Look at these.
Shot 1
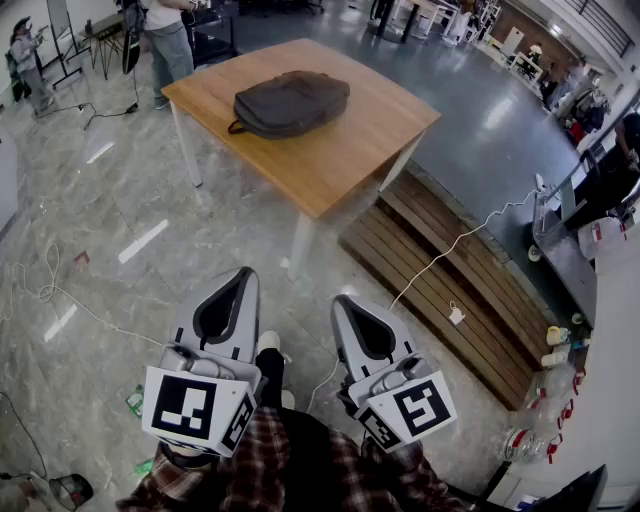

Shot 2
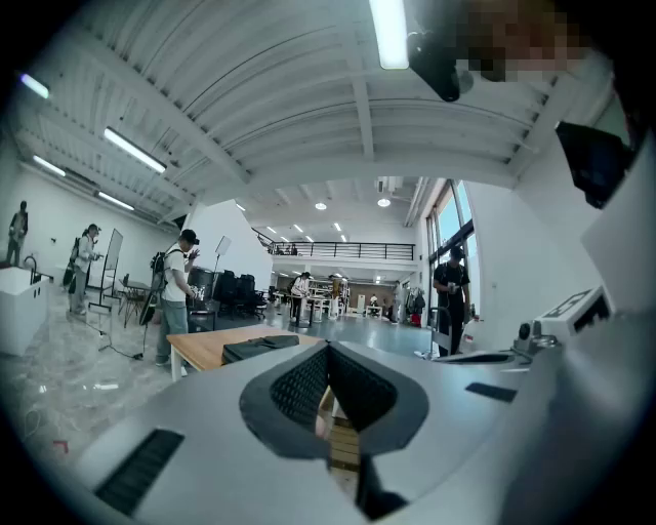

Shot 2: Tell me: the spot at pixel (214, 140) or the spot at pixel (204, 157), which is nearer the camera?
For the spot at pixel (214, 140) versus the spot at pixel (204, 157), closer to the camera is the spot at pixel (214, 140).
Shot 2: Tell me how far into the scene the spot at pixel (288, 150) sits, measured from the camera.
The distance from the camera to the spot at pixel (288, 150) comes out to 175cm.
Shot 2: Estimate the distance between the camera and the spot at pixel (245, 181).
The distance from the camera to the spot at pixel (245, 181) is 217cm.
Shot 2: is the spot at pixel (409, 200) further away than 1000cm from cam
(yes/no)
no
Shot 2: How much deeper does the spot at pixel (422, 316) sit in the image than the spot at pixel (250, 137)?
The depth of the spot at pixel (422, 316) minus the depth of the spot at pixel (250, 137) comes out to 365cm.
